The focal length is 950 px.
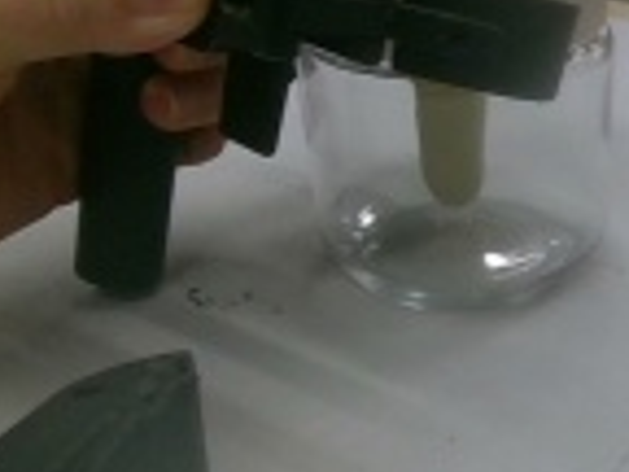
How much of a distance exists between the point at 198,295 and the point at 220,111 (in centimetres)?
5.5

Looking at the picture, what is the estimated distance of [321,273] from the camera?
0.939 ft

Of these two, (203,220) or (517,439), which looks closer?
(517,439)

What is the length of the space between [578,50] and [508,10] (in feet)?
0.10

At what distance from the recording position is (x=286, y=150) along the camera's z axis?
369 millimetres

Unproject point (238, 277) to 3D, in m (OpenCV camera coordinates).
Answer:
(-0.021, 0.012, 0.288)

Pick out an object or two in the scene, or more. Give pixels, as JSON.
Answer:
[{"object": "clear jar", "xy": [456, 177]}]

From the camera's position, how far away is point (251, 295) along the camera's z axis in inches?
10.99

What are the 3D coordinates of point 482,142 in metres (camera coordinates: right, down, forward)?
(0.040, -0.023, 0.228)

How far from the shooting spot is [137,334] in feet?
0.88

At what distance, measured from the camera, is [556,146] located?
9.22 inches

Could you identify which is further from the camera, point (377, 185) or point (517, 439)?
point (377, 185)

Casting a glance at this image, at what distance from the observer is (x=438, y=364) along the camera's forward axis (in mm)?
237

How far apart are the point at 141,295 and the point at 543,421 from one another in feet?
0.41

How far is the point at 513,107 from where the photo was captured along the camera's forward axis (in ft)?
0.73

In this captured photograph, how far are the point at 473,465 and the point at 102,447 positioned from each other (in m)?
0.14

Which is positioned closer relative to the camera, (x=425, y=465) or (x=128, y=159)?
(x=425, y=465)

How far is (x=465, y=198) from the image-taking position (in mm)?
236
